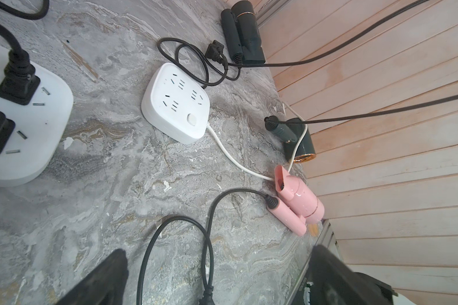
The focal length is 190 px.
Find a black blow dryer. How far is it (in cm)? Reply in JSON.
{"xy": [238, 21], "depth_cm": 50.1}
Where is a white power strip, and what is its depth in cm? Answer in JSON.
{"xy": [9, 169], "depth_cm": 13.8}
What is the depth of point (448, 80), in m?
0.473
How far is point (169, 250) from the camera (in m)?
0.236
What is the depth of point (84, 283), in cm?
7.1
